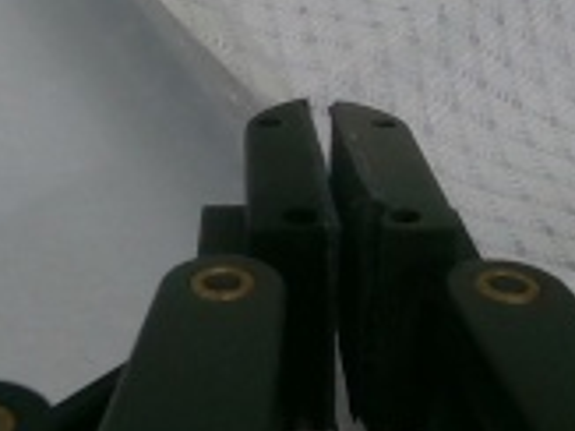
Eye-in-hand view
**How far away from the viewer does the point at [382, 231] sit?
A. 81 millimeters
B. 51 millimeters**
A

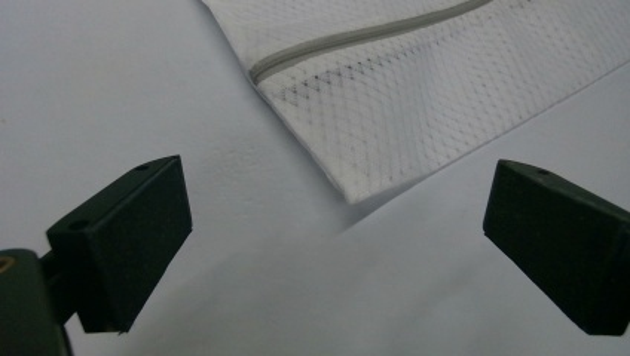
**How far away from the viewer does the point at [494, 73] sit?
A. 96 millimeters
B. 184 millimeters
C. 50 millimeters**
B

